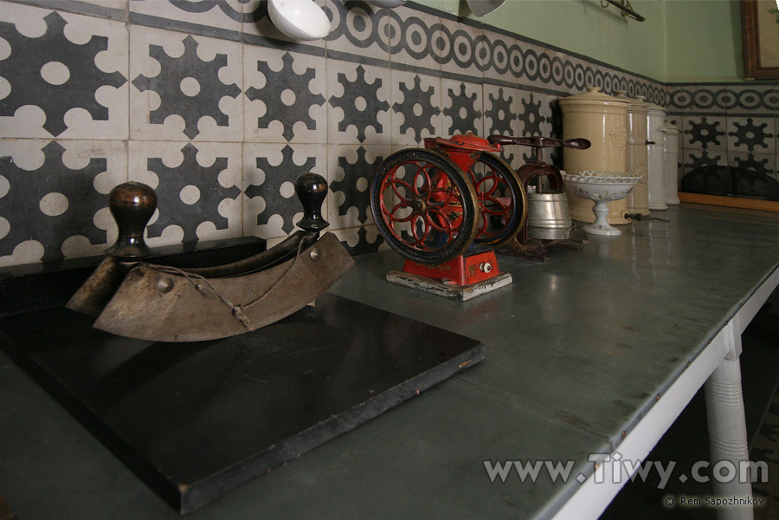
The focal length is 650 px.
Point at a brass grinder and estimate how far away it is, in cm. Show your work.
Location: (543, 196)
Opposite edges: (541, 137), (544, 258)
Size in the image = sqrt((544 - 541)^2 + (258 - 137)^2) = 121 px
Real size ≈ 28.6 cm
Distance from the camera = focal length * real size / size in the image = 650 * 28.6 / 121 = 153.6 cm
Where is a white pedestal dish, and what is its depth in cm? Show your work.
Location: (601, 194)
Opposite edges: (598, 172), (607, 235)
Size in the image = sqrt((607 - 598)^2 + (235 - 172)^2) = 64 px
Real size ≈ 17.7 cm
Distance from the camera = focal length * real size / size in the image = 650 * 17.7 / 64 = 179.8 cm
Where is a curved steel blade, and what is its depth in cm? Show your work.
Location: (221, 298)
Opposite edges: (93, 324), (353, 262)
Size in the image = sqrt((353 - 93)^2 + (324 - 262)^2) = 267 px
Real size ≈ 36.6 cm
Distance from the camera = focal length * real size / size in the image = 650 * 36.6 / 267 = 89.1 cm
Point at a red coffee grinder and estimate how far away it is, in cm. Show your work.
Location: (448, 213)
Opposite edges: (438, 139), (460, 298)
Size in the image = sqrt((460 - 438)^2 + (298 - 139)^2) = 161 px
Real size ≈ 30.7 cm
Distance from the camera = focal length * real size / size in the image = 650 * 30.7 / 161 = 123.9 cm
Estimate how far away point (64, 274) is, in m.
1.03
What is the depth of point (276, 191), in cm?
135.8
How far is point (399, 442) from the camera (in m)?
0.75
